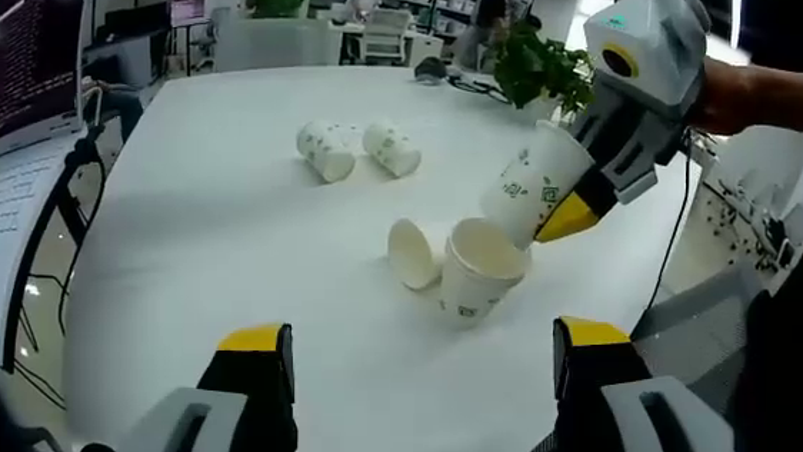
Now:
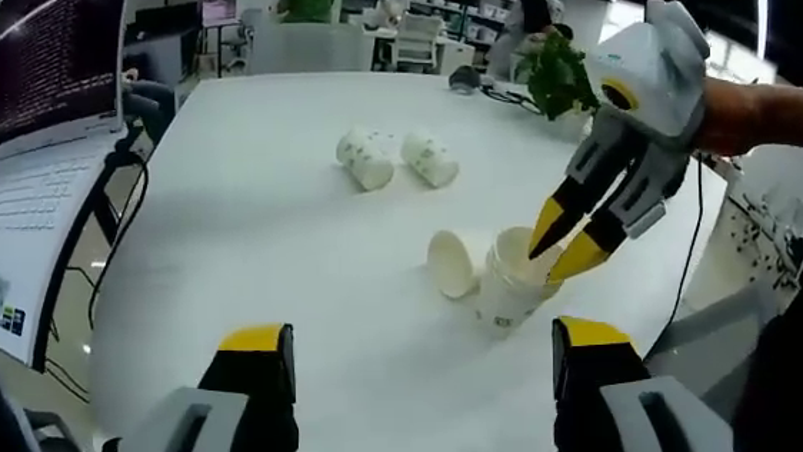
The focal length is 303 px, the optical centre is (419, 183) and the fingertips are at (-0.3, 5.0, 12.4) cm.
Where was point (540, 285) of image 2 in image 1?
[504, 270]
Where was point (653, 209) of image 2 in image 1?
[645, 176]
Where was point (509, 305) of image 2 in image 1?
[473, 294]
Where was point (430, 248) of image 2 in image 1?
[390, 238]
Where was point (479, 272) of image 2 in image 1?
[440, 261]
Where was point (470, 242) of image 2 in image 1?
[429, 231]
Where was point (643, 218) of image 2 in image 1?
[635, 184]
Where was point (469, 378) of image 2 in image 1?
[436, 373]
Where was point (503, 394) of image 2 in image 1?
[473, 389]
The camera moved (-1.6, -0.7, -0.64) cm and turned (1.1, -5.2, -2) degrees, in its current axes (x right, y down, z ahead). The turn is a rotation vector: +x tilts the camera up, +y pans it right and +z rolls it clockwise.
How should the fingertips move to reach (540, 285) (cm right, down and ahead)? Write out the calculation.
Same point in image 1: (504, 270)
Lens distortion: too large to triangulate
Estimated depth ≈ 21.5 cm
Right of the camera ≈ 9.5 cm
Down from the camera ≈ 8.0 cm
Offset = (right, down, depth) - fingertips = (9.5, 8.0, 21.5) - (-0.3, 5.0, 12.4) = (9.8, 3.0, 9.1) cm
Would the fingertips close on that exact spot? no
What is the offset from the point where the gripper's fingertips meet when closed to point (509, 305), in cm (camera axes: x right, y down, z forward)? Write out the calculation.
Same point in image 1: (473, 294)
Lens distortion: too large to triangulate
Estimated depth ≈ 23.8 cm
Right of the camera ≈ 7.7 cm
Down from the camera ≈ 10.4 cm
Offset = (right, down, depth) - fingertips = (7.7, 10.4, 23.8) - (-0.3, 5.0, 12.4) = (8.0, 5.4, 11.4) cm
Would the fingertips close on that exact spot? no
